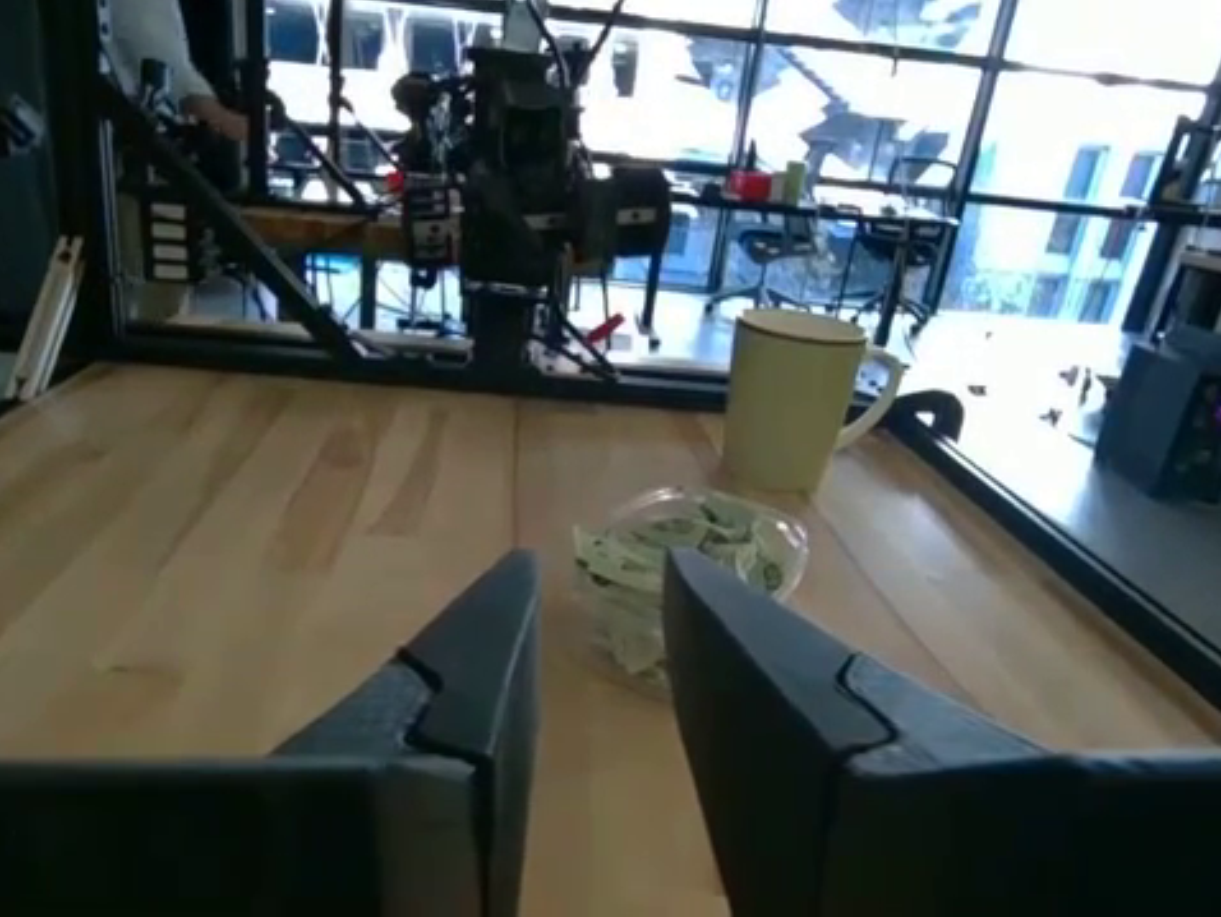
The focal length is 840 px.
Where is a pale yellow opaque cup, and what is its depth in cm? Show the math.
Position in the image: (798, 351)
Edge pixels: (804, 488), (823, 317)
Apparent span = sqrt((823 - 804)**2 + (488 - 317)**2) = 172 px
True span ~ 12.6 cm
Depth = focal length * true span / apparent span = 840 * 12.6 / 172 = 61.5 cm
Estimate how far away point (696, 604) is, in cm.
9.2
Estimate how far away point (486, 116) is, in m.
0.59
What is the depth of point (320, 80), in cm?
411.0
